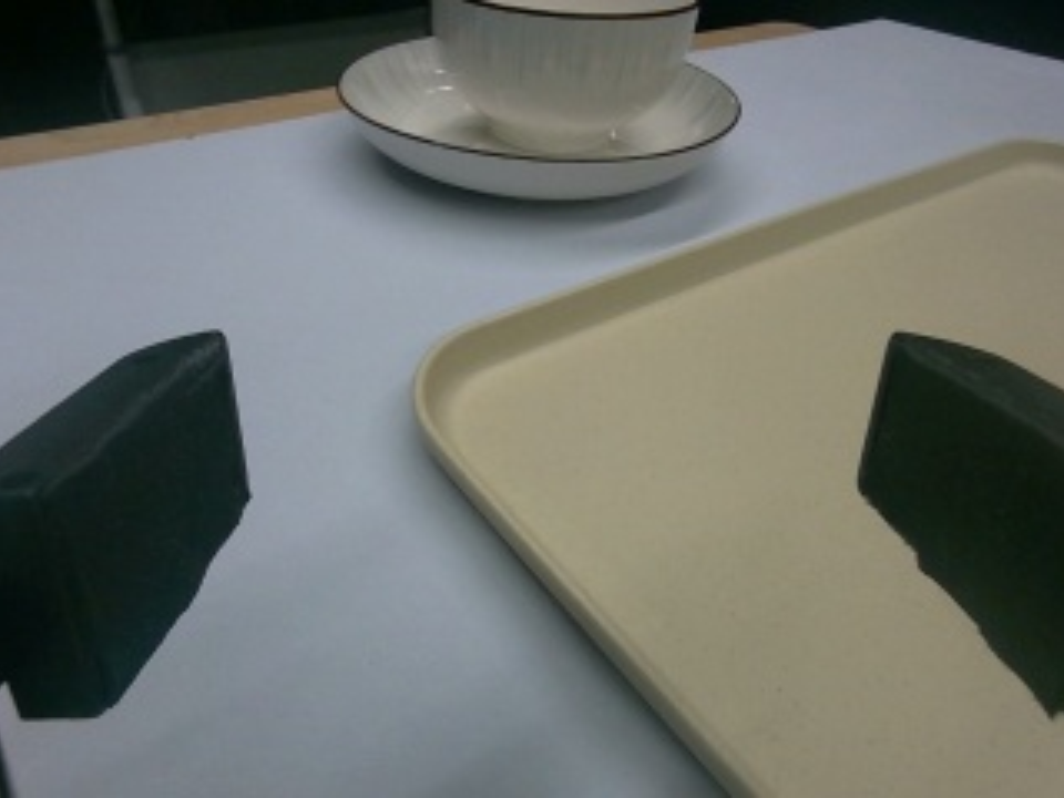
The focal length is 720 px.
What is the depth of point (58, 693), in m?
0.06
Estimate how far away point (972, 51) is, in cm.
56.4
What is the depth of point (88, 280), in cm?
24.1
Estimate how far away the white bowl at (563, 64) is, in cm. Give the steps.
Real span: about 9.2 cm
Opposite edges: (457, 76), (676, 76)
Span in pixels = 676 - 457 = 219 px
Depth = focal length * real span / span in pixels = 720 * 9.2 / 219 = 30.2 cm
